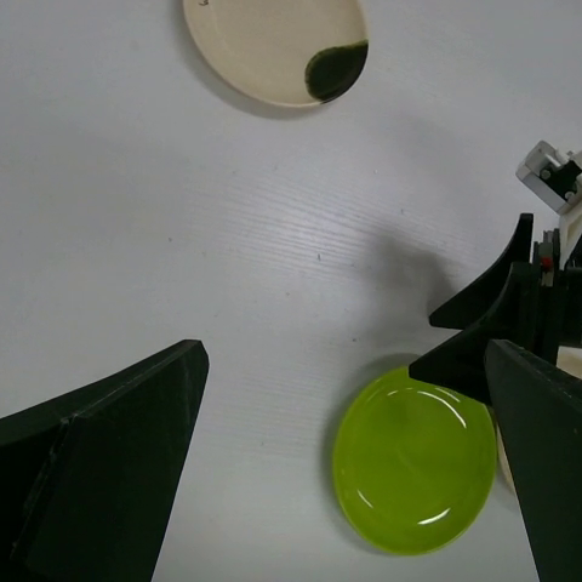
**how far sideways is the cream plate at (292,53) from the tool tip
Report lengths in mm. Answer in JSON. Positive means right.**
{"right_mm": -50}

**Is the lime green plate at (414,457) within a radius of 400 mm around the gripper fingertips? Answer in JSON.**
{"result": true}

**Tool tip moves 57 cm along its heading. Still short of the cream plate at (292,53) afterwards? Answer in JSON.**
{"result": false}

